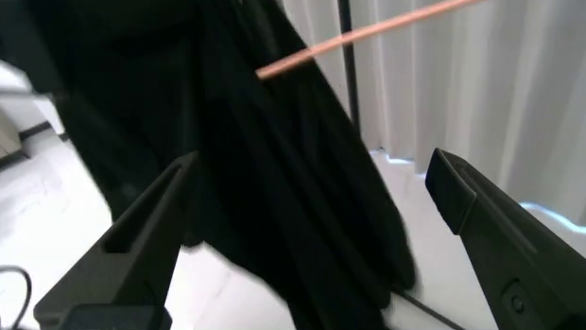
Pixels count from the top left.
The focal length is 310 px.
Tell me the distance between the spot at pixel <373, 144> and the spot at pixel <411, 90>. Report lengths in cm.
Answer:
My estimate is 44.7 centimeters.
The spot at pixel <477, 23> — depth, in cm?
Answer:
94.6 centimeters, roughly.
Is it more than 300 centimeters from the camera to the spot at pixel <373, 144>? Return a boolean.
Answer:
False
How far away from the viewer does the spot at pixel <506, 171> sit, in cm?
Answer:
Approximately 115.5 centimeters.
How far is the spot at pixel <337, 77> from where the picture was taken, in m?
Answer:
1.553 meters, roughly.
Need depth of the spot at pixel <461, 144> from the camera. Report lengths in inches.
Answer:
The depth is 48.9 inches.
